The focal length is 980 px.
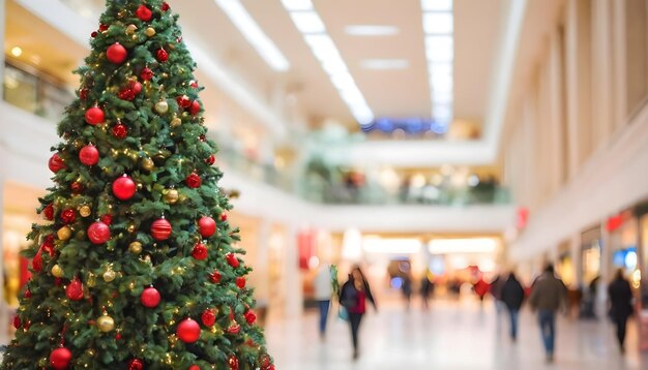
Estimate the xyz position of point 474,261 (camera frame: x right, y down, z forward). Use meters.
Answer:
(8.52, 4.36, 55.31)

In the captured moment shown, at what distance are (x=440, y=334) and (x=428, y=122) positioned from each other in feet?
98.2

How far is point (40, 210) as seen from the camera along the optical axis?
21.9ft

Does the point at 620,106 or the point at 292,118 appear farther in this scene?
the point at 292,118

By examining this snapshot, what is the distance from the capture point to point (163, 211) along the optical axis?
650 centimetres

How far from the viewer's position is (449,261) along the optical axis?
181 feet

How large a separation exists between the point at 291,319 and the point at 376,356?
14.3 metres

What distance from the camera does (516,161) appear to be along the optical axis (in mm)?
43094

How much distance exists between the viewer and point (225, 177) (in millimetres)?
24516

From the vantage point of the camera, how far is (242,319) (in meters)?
6.89

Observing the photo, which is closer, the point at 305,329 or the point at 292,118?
the point at 305,329

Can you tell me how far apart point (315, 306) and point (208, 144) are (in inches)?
1190

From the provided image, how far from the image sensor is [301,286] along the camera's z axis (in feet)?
112

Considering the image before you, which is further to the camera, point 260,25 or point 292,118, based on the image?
point 292,118

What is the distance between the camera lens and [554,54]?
26.8m

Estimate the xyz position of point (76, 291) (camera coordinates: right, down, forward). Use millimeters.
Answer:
(-1613, 697, 6363)

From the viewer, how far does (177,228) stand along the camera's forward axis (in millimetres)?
6543

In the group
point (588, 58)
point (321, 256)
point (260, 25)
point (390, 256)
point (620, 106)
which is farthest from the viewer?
point (390, 256)

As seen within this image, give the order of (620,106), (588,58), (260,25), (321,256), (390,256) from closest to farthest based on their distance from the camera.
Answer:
(620,106)
(588,58)
(260,25)
(321,256)
(390,256)

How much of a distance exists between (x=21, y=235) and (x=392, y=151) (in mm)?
28455

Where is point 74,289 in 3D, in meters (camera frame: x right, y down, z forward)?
(-1.63, 0.68, 6.36)

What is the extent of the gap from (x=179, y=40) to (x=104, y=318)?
2.05 meters

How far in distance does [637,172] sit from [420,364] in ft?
16.6
